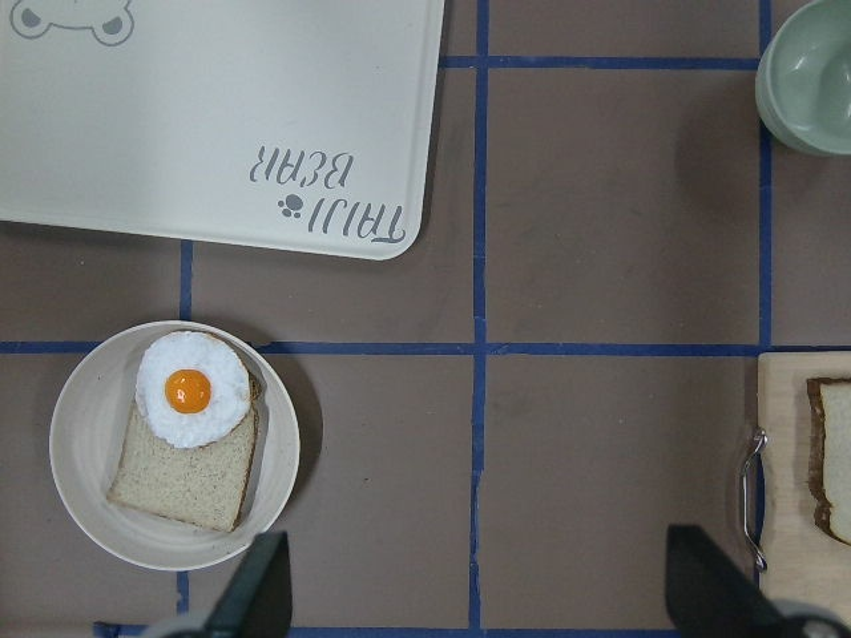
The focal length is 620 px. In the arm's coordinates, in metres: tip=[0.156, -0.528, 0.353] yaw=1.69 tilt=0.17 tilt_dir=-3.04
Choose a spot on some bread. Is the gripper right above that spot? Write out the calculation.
Bread: at (829, 395)
Spot straight below the gripper: (444, 413)
Gap right in the picture ≈ 0.303 m
Gap up in the picture ≈ 0.009 m
Picture right, in the arm's axes = (cos(yaw), sin(yaw)) = (cos(1.69), sin(1.69)) = (-0.119, 0.993)
Picture up, in the arm's axes = (-sin(yaw), cos(yaw)) = (-0.993, -0.119)
Move = gap right × picture right + gap up × picture up = 0.303 × (-0.119, 0.993) + 0.009 × (-0.993, -0.119) = (-0.045, 0.300) m
New position = tip + move = (0.156, -0.528) + (-0.045, 0.300) = (0.111, -0.228) m
Length of the move = √((-0.045)² + 0.300²) = 0.303 m
Lined up (within 0.02 m)? 0.303 ≥ 0.02, so no
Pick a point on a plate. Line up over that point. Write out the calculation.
Plate: at (93, 406)
Spot straight below the gripper: (444, 413)
Gap right in the picture ≈ -0.286 m
Gap up in the picture ≈ 0.014 m
Picture right, in the arm's axes = (cos(yaw), sin(yaw)) = (cos(1.69), sin(1.69)) = (-0.119, 0.993)
Picture up, in the arm's axes = (-sin(yaw), cos(yaw)) = (-0.993, -0.119)
Move = gap right × picture right + gap up × picture up = -0.286 × (-0.119, 0.993) + 0.014 × (-0.993, -0.119) = (0.020, -0.286) m
New position = tip + move = (0.156, -0.528) + (0.020, -0.286) = (0.176, -0.814) m
Length of the move = √(0.020² + (-0.286)²) = 0.287 m
Lined up before the move (within 0.02 m)? 0.287 ≥ 0.02, so no
